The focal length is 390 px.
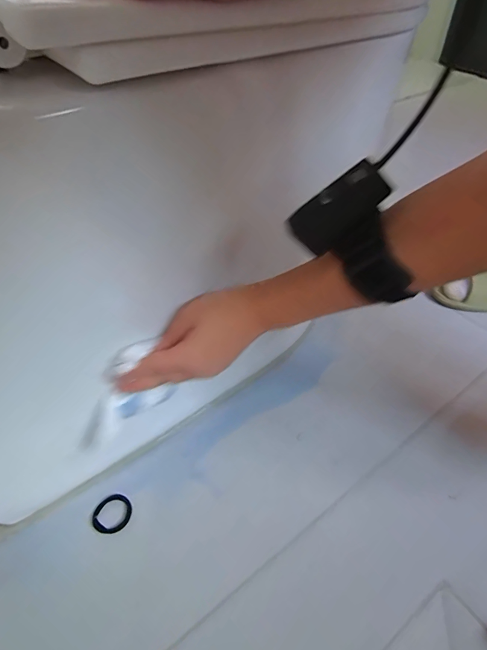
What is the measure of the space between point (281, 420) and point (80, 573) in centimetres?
26.6

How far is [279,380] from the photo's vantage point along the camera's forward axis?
0.546 m

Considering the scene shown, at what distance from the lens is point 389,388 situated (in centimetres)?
54.2

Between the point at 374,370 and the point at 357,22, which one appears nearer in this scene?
the point at 357,22

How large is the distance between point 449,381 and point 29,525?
0.546m

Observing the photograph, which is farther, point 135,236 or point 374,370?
point 374,370

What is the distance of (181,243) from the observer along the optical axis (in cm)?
32.8

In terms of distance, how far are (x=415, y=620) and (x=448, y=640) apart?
0.028 meters

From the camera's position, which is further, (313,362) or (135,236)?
(313,362)

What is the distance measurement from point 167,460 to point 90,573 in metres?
0.130

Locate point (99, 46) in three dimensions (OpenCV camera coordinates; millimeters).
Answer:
(-71, -138, 194)

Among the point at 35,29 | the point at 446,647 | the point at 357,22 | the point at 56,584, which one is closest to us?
the point at 35,29

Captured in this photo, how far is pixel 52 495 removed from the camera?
1.381 feet

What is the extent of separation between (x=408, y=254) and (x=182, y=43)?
0.594 ft

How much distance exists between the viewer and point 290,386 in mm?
536

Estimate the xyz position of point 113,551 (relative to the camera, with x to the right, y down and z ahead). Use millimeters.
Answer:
(-132, 229, 399)

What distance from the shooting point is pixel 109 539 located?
0.407 m

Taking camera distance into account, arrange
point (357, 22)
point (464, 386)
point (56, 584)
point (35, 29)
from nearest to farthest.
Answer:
point (35, 29) < point (357, 22) < point (56, 584) < point (464, 386)

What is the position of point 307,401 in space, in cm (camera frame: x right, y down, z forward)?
(8.4, 10.1, 51.8)

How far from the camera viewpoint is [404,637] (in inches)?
13.81

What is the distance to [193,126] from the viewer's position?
0.272 m

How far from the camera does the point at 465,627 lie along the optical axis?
352mm

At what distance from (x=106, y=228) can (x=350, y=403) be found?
377 millimetres
